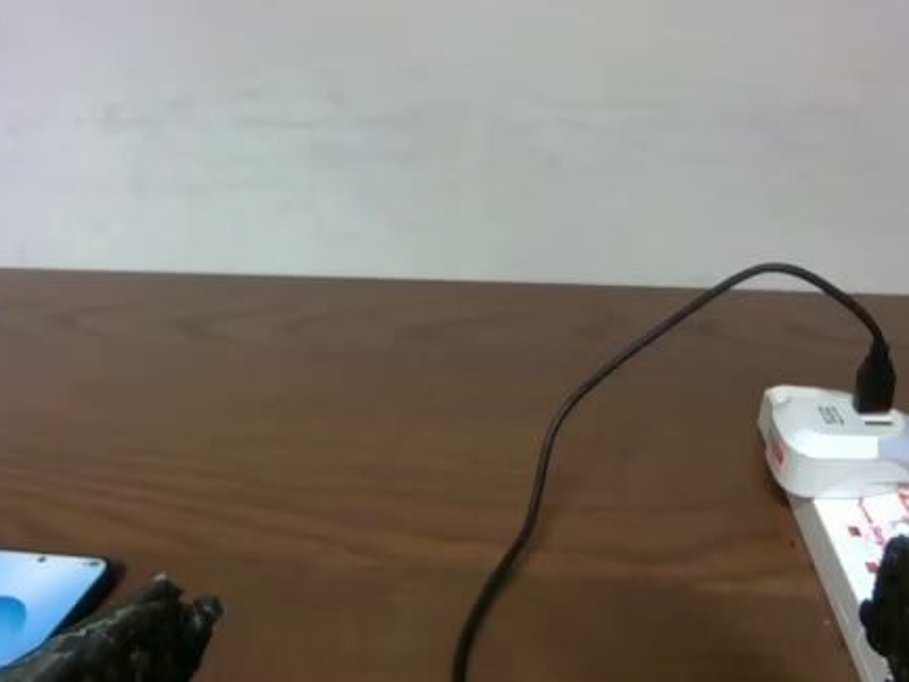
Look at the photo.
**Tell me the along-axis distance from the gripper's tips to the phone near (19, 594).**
Still 16.4 centimeters.

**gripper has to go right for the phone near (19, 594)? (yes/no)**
no

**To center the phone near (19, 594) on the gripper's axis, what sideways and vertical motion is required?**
It's 22.2 centimeters to the left and 14.8 centimeters down.

